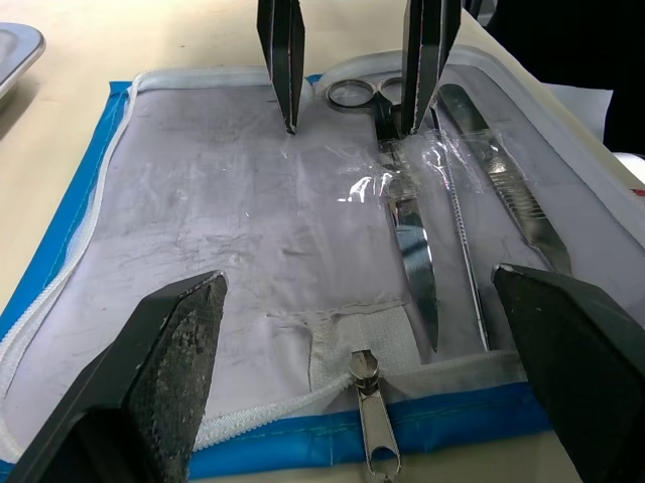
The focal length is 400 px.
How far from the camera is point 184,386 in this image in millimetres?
71

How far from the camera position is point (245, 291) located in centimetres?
11.0

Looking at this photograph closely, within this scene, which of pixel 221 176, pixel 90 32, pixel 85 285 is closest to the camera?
pixel 85 285

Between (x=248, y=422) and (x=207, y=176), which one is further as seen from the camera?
(x=207, y=176)

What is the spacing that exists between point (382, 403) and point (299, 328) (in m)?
0.027

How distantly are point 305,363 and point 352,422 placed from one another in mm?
17

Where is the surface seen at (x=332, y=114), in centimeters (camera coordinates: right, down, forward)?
(0.4, -5.3, 16.5)

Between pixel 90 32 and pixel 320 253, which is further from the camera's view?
pixel 90 32

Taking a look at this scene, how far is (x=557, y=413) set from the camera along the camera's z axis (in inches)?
2.85

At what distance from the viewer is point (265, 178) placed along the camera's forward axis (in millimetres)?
141

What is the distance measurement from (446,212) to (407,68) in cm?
5.7

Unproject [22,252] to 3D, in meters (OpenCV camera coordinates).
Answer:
(-0.096, 0.003, 0.127)

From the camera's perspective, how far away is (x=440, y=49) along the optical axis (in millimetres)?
140

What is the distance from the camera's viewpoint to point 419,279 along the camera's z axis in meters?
0.109

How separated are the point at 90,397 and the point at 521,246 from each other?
0.110 m

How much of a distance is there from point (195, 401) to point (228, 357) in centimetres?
2.3

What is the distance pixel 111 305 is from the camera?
4.33 inches

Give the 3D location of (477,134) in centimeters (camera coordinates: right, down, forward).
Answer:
(5.9, -4.1, 15.0)

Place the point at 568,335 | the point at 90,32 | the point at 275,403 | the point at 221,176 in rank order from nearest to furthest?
the point at 568,335 < the point at 275,403 < the point at 221,176 < the point at 90,32

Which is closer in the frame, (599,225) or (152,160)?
(599,225)

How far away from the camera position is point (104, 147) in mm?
159

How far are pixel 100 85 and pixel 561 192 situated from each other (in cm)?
21.2

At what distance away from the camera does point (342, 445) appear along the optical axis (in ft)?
0.279
